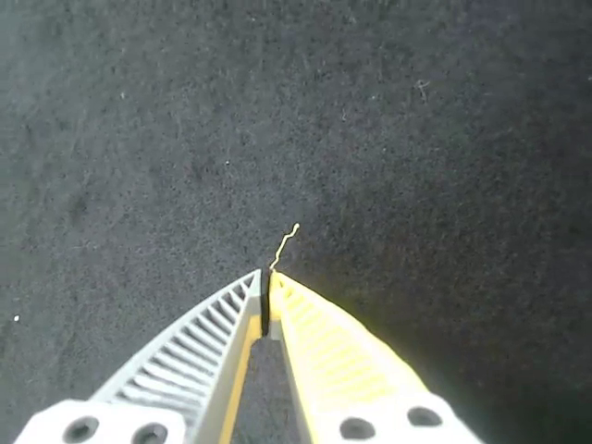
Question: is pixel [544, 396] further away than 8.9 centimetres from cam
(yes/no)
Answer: yes

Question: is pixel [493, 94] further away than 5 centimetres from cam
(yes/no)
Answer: yes

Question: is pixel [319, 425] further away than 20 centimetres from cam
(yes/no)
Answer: no

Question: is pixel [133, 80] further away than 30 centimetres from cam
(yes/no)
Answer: no

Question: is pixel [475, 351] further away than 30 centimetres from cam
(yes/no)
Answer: no

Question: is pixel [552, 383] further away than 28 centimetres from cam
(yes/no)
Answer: no

